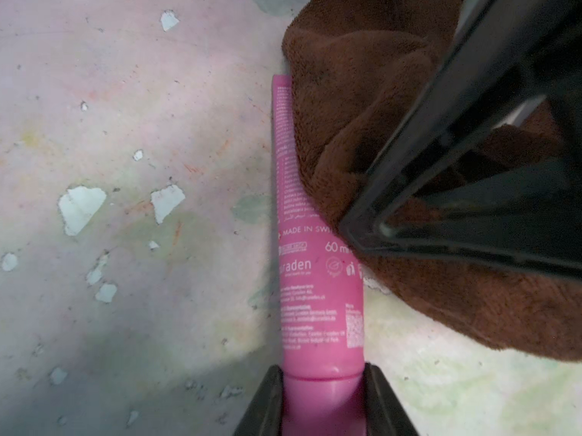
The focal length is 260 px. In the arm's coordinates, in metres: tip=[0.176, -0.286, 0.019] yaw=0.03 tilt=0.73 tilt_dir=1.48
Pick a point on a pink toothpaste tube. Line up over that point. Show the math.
Pink toothpaste tube: pixel (317, 279)
Spot straight below the gripper: (324, 367)
Gap right in the image: about -0.003 m
Gap up in the image: about 0.029 m
Image right, in the arm's axes = (cos(yaw), sin(yaw)) = (cos(0.03), sin(0.03)) = (1.000, 0.030)
Image up, in the arm's axes = (-sin(yaw), cos(yaw)) = (-0.030, 1.000)
Move = gap right * image right + gap up * image up = -0.003 * (1.000, 0.030) + 0.029 * (-0.030, 1.000) = (-0.004, 0.029) m
Goal = tip + move = (0.176, -0.286) + (-0.004, 0.029) = (0.172, -0.257) m
Distance to move = sqrt((-0.004)^2 + 0.029^2) = 0.029 m
Lined up already (within 0.02 m)? 0.029 >= 0.02, so no
